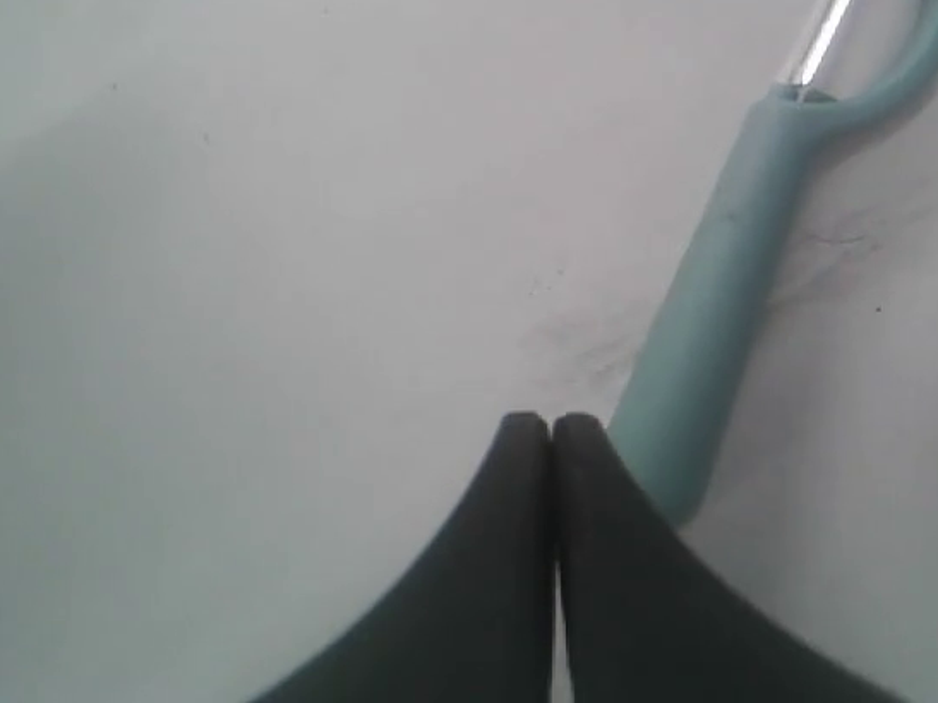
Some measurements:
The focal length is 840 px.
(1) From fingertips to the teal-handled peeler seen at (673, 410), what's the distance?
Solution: about 6.1 centimeters
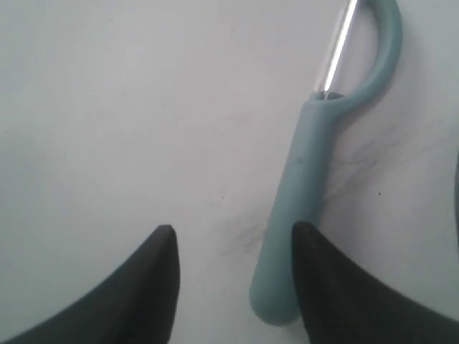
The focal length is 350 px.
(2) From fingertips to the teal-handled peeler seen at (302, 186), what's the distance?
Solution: about 4.6 centimeters
